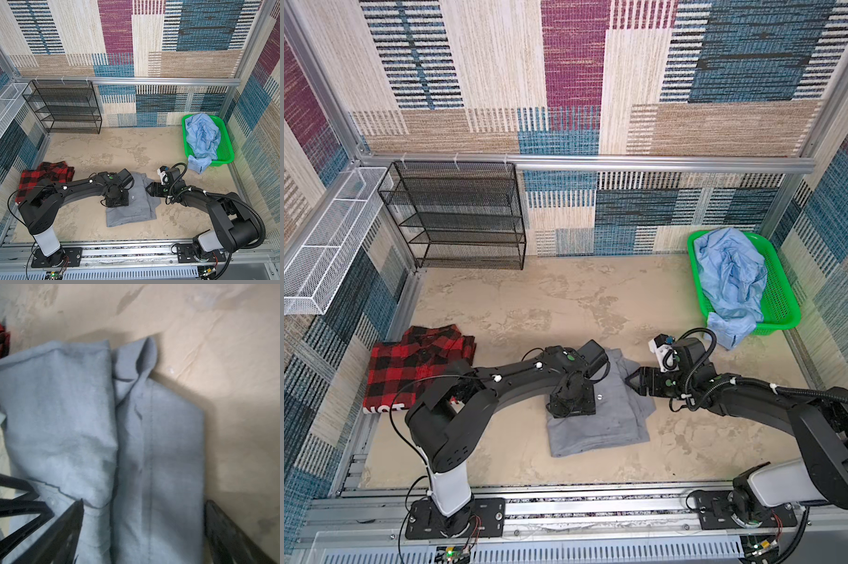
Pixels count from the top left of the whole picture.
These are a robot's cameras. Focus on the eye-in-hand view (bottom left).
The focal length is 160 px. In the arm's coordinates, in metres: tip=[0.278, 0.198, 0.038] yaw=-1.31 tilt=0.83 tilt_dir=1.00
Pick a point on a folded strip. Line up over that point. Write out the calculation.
Folded strip: pixel (164, 441)
Spot straight below the gripper: (151, 505)
Offset right in the image ≈ 0.009 m
Offset up in the image ≈ 0.039 m
Image right, in the arm's axes = (cos(yaw), sin(yaw)) = (cos(-1.31), sin(-1.31)) = (0.258, -0.966)
Image up, in the arm's axes = (-sin(yaw), cos(yaw)) = (0.966, 0.258)
Move = offset right × image right + offset up × image up = 0.009 × (0.258, -0.966) + 0.039 × (0.966, 0.258) = (0.040, 0.001) m
Goal = tip + move = (0.278, 0.198) + (0.040, 0.001) = (0.318, 0.199) m
Length of the move = √(0.040² + 0.001²) = 0.040 m
Lined up before moving (within 0.02 m)? 0.040 ≥ 0.02, so no
